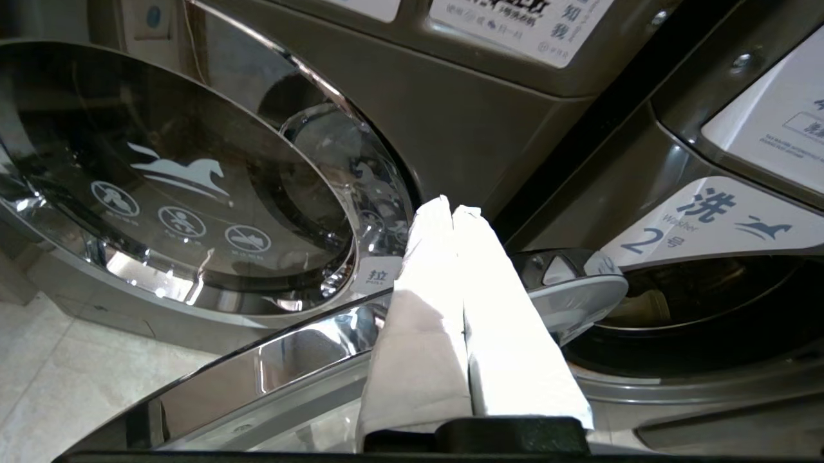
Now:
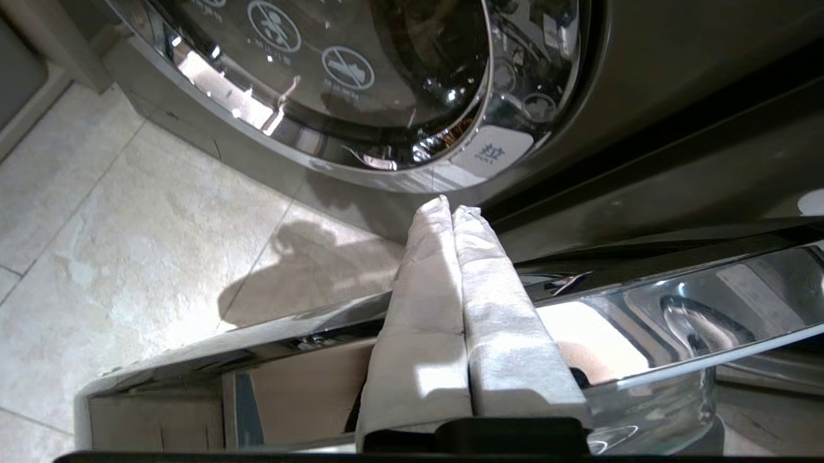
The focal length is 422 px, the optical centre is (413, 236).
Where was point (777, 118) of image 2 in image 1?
[557, 205]
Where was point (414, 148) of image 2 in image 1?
[322, 286]
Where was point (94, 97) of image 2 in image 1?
[19, 310]
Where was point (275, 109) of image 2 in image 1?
[195, 281]
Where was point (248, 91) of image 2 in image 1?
[170, 272]
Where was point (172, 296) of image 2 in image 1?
out of view
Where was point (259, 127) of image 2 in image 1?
[182, 300]
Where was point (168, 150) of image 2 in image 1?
[99, 342]
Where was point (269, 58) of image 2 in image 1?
[185, 240]
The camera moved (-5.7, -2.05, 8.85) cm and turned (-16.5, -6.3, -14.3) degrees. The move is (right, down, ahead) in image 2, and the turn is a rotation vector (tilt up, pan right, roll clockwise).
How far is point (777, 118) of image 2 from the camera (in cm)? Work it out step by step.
Same point in image 1: (557, 205)
Lens distortion: small
With the camera's turn undone = (557, 205) rotated by (16.5, 6.3, 14.3) degrees = (640, 121)
Disparity in x = 640 − 777 = -137 px
Pixels from centre = 640 − 413 = 227 px
Depth = (focal length × move right − pixels from centre × move ahead) / disparity = (422 × (-5.7) − 227 × 8.85) / (-137) = (-2405.4 − 2008.95) / (-137) = -4414.35 / (-137) = 32.2 cm
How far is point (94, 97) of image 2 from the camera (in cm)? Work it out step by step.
Same point in image 1: (19, 310)
Lens distortion: small
With the camera's turn undone = (19, 310) rotated by (16.5, 6.3, 14.3) degrees = (99, 100)
Disparity in x = 99 − 94 = 5 px, too small to triangulate
Estimated depth ≈ 88.1 cm
